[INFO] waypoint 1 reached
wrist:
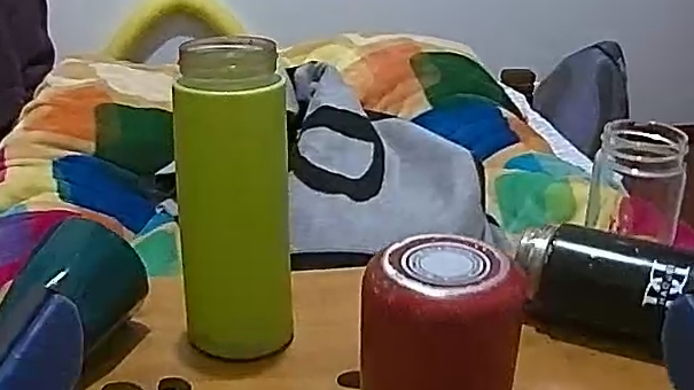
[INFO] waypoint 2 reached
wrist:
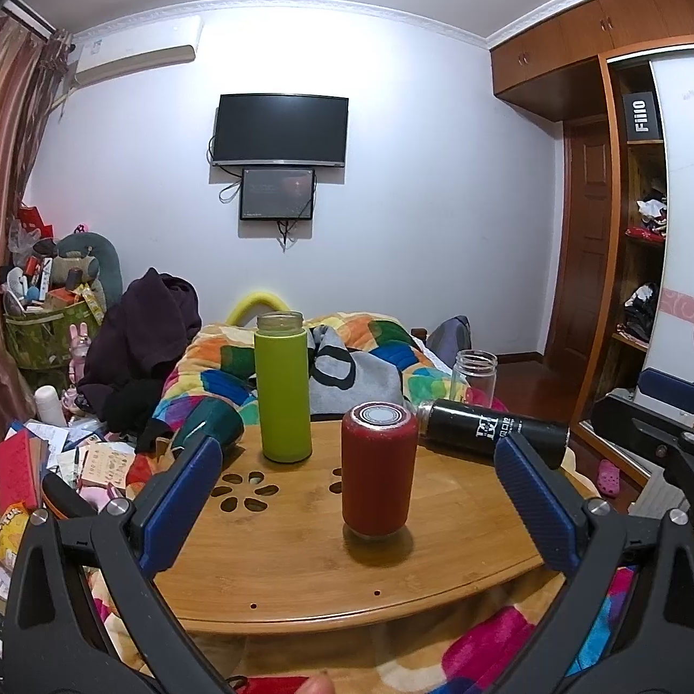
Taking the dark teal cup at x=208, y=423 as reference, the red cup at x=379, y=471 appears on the right side in the photo.
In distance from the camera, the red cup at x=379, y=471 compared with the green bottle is closer.
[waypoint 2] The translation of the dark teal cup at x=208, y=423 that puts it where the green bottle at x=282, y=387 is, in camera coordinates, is 9 cm right, 5 cm up and 1 cm forward.
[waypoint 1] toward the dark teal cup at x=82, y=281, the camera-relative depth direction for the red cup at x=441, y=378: farther
